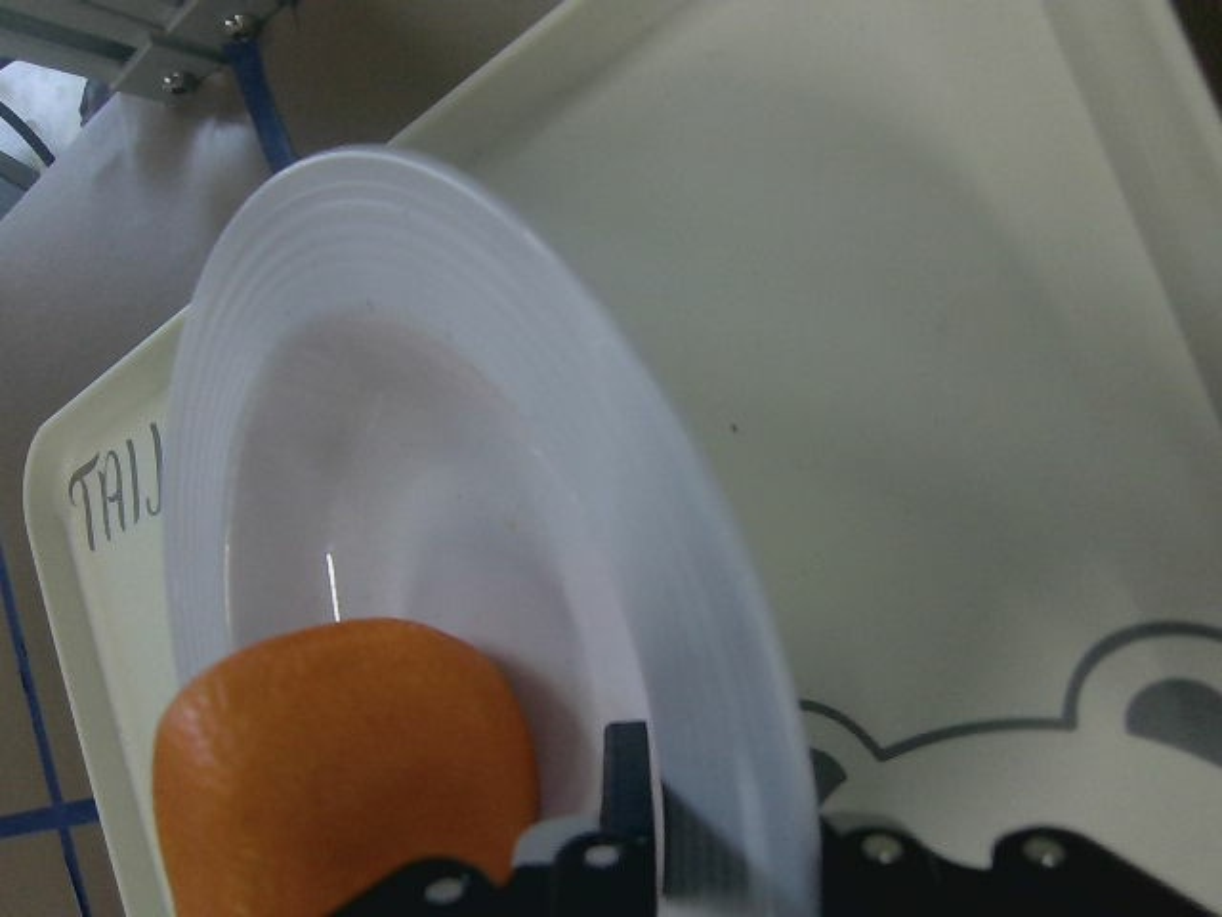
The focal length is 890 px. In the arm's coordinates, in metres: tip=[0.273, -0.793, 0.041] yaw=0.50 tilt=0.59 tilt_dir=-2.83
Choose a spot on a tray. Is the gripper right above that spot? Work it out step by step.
Tray: pixel (953, 381)
Going straight down, the gripper lands at: (757, 727)
Error right in the picture ~ 0.043 m
Error up in the picture ~ 0.070 m
Picture right, in the arm's axes = (cos(yaw), sin(yaw)) = (cos(0.50), sin(0.50)) = (0.878, 0.479)
Picture up, in the arm's axes = (-sin(yaw), cos(yaw)) = (-0.479, 0.878)
Move = error right * picture right + error up * picture up = 0.043 * (0.878, 0.479) + 0.070 * (-0.479, 0.878) = (0.004, 0.082) m
New position = tip + move = (0.273, -0.793) + (0.004, 0.082) = (0.277, -0.711) m
Distance to move = sqrt(0.004**2 + 0.082**2) = 0.082 m
Lined up (within 0.02 m)? 0.082 >= 0.02, so no
